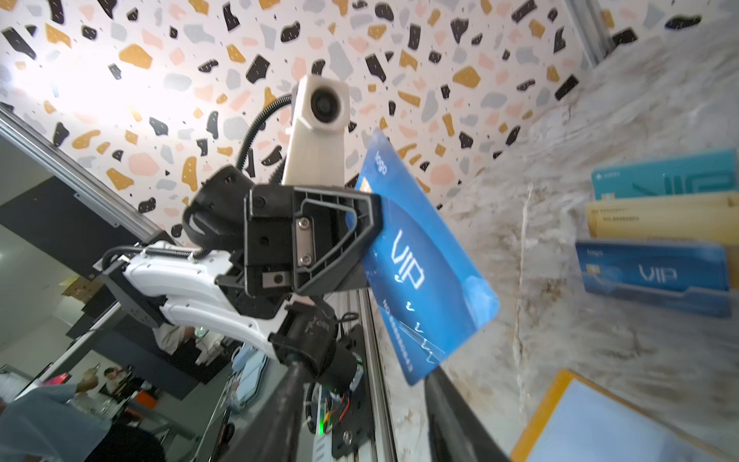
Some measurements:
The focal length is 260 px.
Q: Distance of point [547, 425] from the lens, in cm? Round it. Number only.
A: 22
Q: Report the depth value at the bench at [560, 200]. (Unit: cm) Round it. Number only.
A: 37
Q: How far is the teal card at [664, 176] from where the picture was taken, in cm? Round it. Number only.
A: 22
